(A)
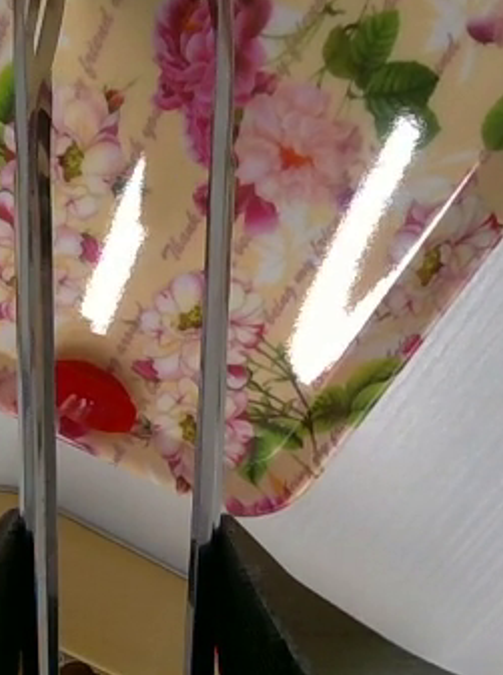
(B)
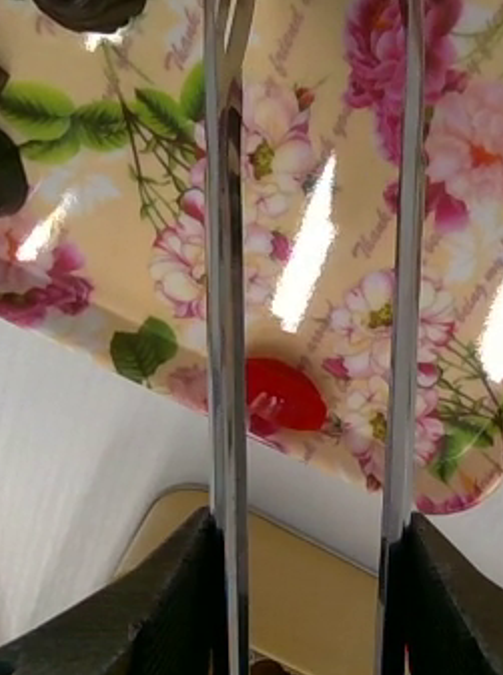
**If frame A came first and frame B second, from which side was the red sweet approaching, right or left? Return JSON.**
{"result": "left"}

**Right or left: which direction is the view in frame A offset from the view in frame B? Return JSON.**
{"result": "right"}

